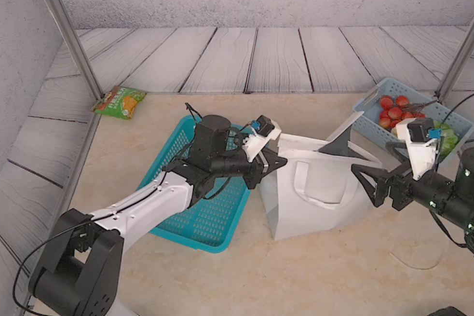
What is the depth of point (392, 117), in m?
1.119
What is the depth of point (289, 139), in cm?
76.7
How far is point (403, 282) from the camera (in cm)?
84.2
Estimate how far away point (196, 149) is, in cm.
68.1
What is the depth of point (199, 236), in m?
0.921
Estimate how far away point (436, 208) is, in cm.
55.1
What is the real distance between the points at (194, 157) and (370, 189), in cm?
32.0
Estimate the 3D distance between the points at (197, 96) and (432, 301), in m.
0.882
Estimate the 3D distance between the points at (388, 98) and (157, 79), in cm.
76.7
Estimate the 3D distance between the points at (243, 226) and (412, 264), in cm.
41.6
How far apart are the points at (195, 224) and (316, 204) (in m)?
0.325
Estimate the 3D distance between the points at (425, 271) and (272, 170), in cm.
44.6
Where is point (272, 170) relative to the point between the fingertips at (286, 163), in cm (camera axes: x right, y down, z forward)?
-3.1, 1.4, -1.7
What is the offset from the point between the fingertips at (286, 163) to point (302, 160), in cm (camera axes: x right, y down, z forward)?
3.8, -0.4, 0.9
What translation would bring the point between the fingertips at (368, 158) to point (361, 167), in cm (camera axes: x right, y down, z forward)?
-2.7, 1.0, -4.9
